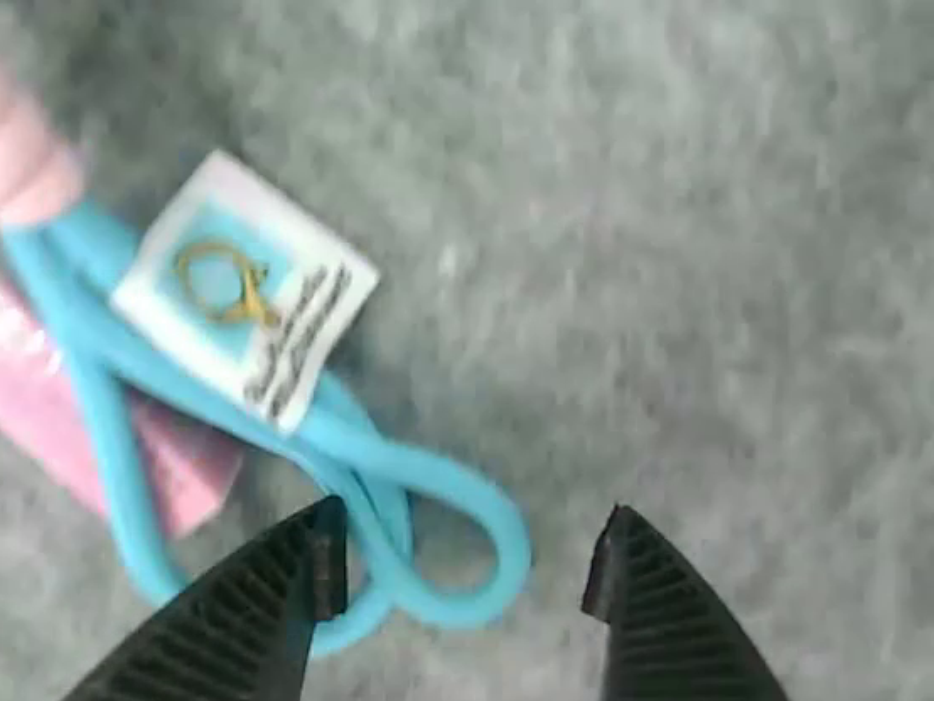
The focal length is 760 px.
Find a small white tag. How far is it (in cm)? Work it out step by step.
Position in the image: (243, 287)
Edges: (154, 225), (330, 350)
Size in pixels = √((330 - 154)² + (350 - 225)²) = 216 px
Physical size ≈ 3.0 cm
Distance from the camera = focal length · physical size / size in pixels = 760 · 3.0 / 216 = 10.6 cm
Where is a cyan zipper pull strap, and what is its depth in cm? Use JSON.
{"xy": [69, 262], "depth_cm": 10.1}
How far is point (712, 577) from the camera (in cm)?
13.8
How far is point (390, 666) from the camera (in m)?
0.142
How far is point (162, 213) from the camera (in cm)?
11.4
